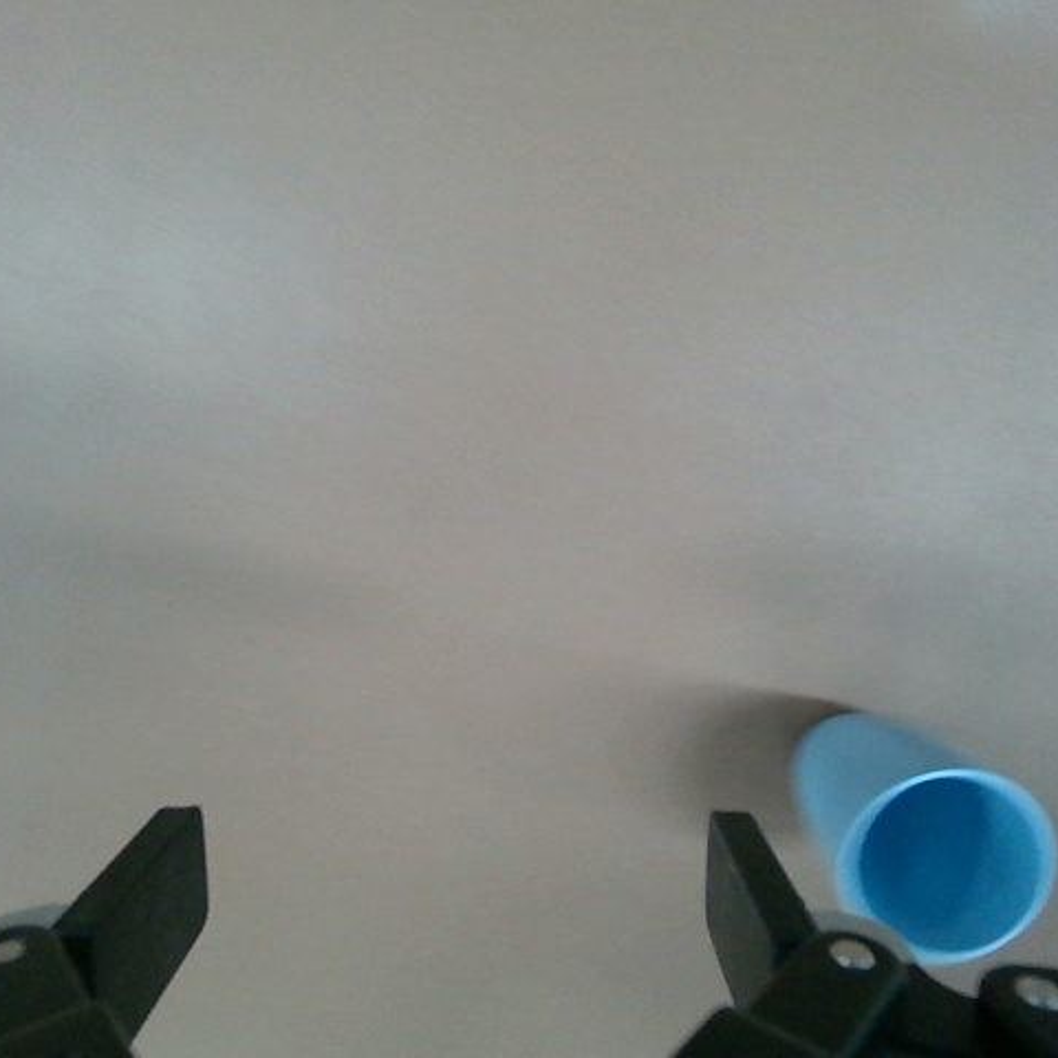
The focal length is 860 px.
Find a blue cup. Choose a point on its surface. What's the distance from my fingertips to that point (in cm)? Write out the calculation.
Where the fingertips would meet: pixel (455, 861), depth ~ 16.4 cm
Blue cup: pixel (940, 849), depth ~ 35.6 cm
Forward = object depth - fingertip depth = 35.6 - 16.4 = 19.2 cm
Right of the fingertips ~ 19.1 cm
Down from the fingertips ~ 6.9 cm
Distance = sqrt(forward**2 + right**2 + down**2) = sqrt(19.2**2 + 19.1**2 + 6.9**2) = 27.9 cm
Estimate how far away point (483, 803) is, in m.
0.416
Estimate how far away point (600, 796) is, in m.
0.414
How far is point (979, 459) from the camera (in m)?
0.389
